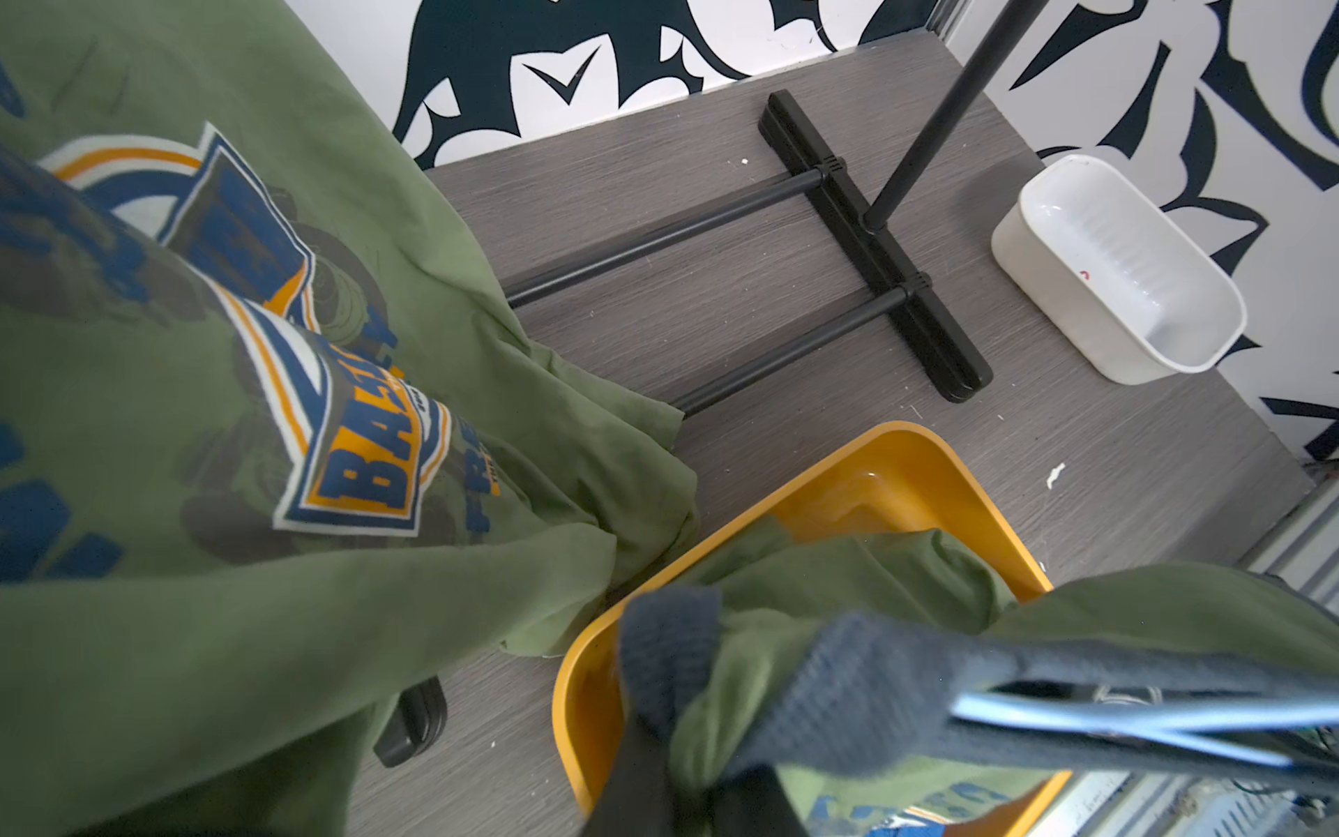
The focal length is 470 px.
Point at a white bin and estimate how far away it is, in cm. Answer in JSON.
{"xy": [1141, 300], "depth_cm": 56.4}
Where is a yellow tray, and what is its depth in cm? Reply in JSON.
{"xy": [895, 483], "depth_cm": 42.7}
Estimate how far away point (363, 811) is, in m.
0.313
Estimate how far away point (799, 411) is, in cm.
45.5
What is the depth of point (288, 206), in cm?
20.6
